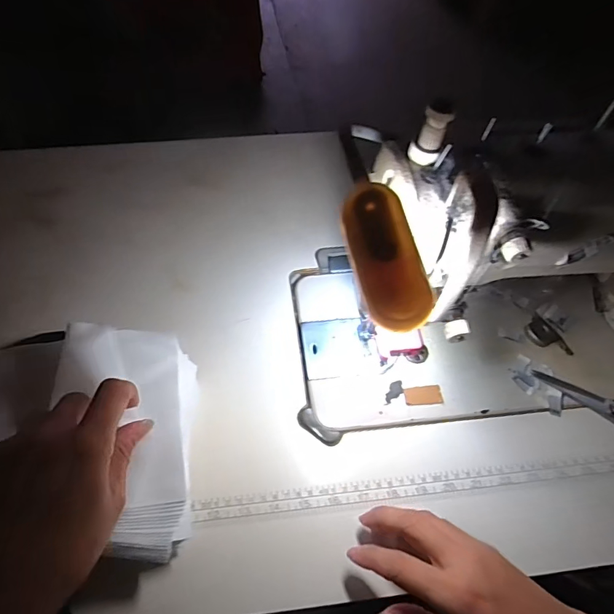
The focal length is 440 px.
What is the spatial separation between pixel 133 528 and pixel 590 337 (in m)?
0.463

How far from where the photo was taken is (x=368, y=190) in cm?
22.6

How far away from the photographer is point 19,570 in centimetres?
20.8

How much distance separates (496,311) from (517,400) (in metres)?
0.092

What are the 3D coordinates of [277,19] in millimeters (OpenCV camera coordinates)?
(-144, -1364, 2152)

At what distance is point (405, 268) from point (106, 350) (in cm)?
21.6

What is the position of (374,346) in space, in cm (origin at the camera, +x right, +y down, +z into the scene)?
(6.7, 4.0, 43.9)

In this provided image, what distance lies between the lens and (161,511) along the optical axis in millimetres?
302

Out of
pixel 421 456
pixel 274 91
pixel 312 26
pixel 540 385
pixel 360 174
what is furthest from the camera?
pixel 312 26

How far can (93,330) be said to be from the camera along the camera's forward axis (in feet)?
1.045

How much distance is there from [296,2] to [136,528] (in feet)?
8.288

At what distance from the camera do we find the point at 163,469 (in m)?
0.315

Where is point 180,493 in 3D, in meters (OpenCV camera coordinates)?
(-0.092, 0.136, 0.309)

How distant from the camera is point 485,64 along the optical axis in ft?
5.879

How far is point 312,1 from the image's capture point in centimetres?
228.4

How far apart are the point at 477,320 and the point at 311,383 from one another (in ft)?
0.603

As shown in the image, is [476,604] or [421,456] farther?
[421,456]

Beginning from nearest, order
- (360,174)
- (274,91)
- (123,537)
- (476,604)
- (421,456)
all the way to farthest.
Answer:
1. (360,174)
2. (476,604)
3. (123,537)
4. (421,456)
5. (274,91)

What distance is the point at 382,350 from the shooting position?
0.438m

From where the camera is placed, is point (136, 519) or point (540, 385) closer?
point (136, 519)

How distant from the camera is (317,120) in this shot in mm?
2018

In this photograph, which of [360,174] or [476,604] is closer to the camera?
[360,174]

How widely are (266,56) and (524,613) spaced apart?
6.974 ft
